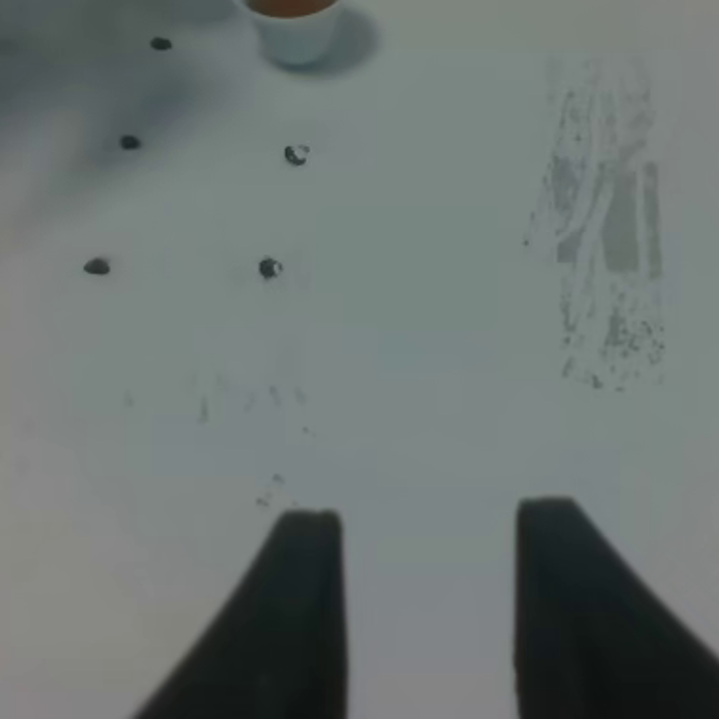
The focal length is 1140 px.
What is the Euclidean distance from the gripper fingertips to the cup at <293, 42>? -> About 44.6 centimeters
